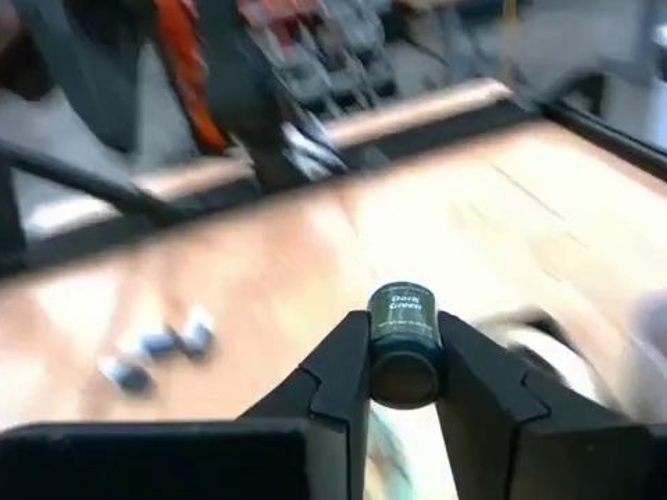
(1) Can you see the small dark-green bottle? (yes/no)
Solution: yes
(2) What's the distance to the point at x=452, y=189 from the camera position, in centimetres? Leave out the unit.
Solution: 47.6
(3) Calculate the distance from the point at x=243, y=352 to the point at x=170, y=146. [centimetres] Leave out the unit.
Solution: 258.1
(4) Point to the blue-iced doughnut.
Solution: can't see any blue-iced doughnut
